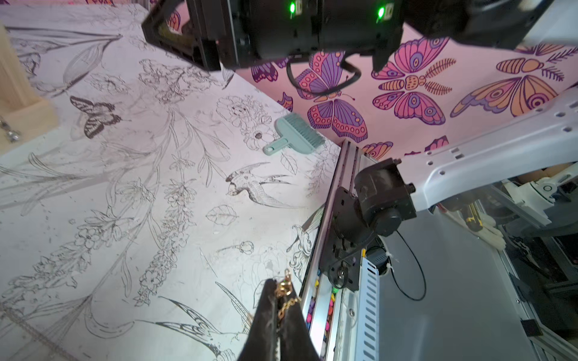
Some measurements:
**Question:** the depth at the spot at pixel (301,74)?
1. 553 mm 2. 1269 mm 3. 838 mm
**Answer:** 1.

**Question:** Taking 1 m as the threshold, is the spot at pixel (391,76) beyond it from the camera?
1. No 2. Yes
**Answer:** 1.

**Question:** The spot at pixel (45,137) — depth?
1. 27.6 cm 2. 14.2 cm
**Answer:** 1.

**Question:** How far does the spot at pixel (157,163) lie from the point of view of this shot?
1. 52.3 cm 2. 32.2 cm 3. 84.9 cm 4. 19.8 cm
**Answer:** 2.

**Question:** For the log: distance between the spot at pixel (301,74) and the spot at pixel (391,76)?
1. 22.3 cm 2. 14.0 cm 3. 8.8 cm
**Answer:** 1.

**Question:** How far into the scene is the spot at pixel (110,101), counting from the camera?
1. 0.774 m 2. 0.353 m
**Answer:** 2.

